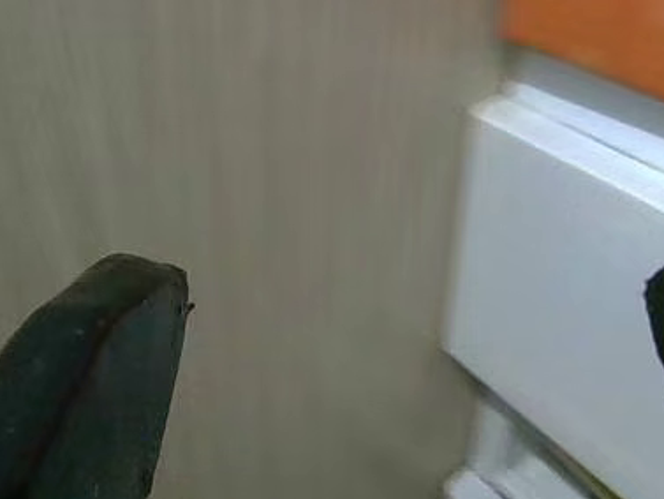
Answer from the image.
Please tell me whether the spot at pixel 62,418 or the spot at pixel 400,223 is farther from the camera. spot at pixel 400,223
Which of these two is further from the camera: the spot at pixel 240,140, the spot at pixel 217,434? spot at pixel 217,434
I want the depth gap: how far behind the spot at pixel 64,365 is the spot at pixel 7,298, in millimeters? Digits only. 142
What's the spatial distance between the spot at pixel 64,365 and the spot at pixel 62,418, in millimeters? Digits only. 6
